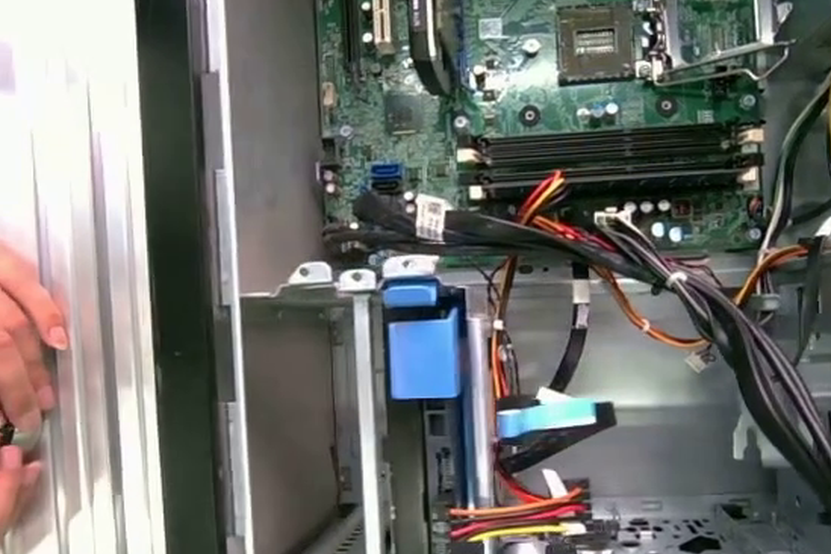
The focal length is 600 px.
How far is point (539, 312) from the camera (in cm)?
35.1
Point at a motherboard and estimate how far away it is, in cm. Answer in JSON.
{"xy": [476, 79], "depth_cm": 33.2}
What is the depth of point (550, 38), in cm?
33.2
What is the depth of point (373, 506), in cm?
20.6
